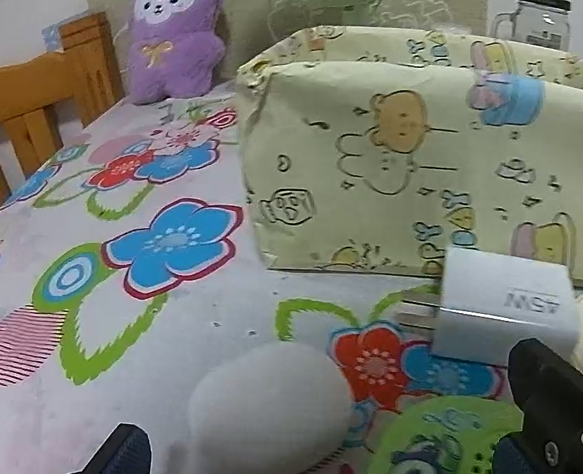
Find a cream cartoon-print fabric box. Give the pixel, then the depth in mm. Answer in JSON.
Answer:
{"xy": [453, 171], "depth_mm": 154}

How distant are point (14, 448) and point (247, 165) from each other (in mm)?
154

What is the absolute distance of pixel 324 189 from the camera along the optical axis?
0.17m

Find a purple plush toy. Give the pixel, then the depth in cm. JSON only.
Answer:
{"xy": [172, 25], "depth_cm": 47.9}

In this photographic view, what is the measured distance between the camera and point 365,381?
0.492 ft

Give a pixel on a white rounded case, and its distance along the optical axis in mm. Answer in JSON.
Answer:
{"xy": [270, 414], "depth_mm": 124}

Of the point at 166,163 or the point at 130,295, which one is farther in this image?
the point at 166,163

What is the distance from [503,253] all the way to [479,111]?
0.220ft

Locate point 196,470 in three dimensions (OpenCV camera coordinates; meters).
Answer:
(-0.033, 0.077, 0.125)

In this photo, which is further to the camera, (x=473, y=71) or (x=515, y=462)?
(x=473, y=71)

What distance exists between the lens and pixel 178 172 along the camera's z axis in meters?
0.32

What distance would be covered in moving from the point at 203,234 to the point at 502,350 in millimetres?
171

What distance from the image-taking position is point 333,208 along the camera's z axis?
176 mm

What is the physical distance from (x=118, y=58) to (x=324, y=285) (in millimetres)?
577

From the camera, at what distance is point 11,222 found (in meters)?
0.30

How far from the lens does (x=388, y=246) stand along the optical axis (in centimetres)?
18.3

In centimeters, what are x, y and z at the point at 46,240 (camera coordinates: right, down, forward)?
(-17.1, -0.4, 26.3)

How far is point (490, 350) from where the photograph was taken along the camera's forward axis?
5.64 inches

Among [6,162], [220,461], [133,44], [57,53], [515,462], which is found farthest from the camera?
[6,162]

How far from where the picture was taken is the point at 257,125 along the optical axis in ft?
0.52
